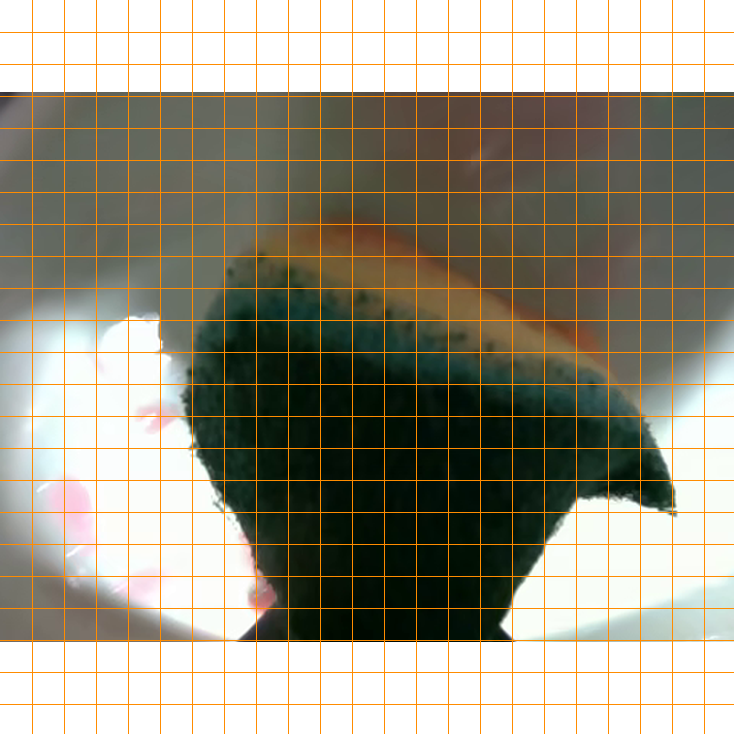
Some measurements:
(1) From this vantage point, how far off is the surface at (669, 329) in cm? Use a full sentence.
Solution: The camera's distance to the surface at (669, 329) comes out to 7.7 cm.
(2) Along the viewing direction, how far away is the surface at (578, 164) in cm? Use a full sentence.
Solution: The z-distance from the camera to the surface at (578, 164) is 5.9 cm.
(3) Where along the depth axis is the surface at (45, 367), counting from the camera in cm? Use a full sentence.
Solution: The camera depth at the surface at (45, 367) is 6.4 cm.
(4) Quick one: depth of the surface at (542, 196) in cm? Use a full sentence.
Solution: Along the camera's viewing axis, the surface at (542, 196) is 6.2 cm out.
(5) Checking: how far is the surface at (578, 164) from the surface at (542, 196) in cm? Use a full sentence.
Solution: In the real scene, the surface at (578, 164) and the surface at (542, 196) are separated by 0.5 cm, point to point.
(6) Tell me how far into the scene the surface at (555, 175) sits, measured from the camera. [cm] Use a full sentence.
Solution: In this image, the depth of the surface at (555, 175) is roughly 6.0 cm.
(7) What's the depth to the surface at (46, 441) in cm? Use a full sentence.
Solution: From the lens, the surface at (46, 441) is about 7.2 cm away.
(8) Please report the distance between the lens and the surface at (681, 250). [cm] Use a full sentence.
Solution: The image puts the surface at (681, 250) at a depth of 6.7 cm.
